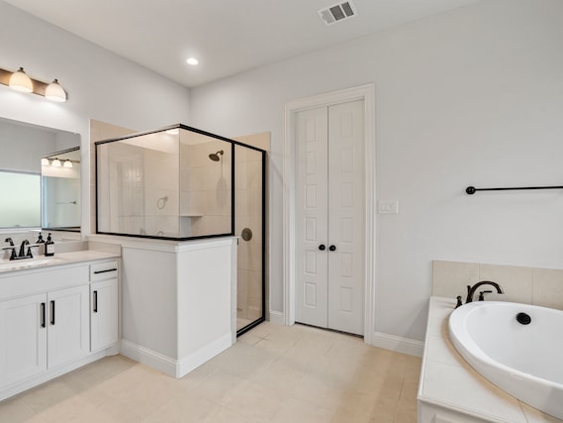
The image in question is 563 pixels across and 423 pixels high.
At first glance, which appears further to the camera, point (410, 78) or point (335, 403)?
point (410, 78)

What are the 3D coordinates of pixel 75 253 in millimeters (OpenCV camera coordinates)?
(-1931, 390, 2592)

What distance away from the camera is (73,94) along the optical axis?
2.60m

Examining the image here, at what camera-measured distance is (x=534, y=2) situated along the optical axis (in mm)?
2149

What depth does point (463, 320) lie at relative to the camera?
72.5 inches

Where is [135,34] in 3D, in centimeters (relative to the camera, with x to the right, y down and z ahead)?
(-138, -167, 263)

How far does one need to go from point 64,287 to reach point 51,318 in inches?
8.9

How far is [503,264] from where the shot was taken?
89.4 inches

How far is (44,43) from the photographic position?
7.86ft

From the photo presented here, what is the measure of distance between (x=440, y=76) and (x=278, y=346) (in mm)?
2772

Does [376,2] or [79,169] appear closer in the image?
[376,2]

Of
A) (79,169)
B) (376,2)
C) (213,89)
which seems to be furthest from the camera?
(213,89)

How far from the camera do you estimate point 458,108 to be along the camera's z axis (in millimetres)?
2384

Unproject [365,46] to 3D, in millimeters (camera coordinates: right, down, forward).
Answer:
(793, -1568, 2741)

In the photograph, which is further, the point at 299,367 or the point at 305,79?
the point at 305,79

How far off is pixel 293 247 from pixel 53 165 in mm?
2465

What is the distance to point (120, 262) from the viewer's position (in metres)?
2.51

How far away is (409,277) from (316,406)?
4.37ft

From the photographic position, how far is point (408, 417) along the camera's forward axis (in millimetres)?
1803

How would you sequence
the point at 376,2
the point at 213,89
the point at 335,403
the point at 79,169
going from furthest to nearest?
the point at 213,89, the point at 79,169, the point at 376,2, the point at 335,403

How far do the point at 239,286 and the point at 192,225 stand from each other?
3.89ft

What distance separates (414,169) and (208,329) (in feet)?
7.46

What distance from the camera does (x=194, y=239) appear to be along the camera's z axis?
234 cm
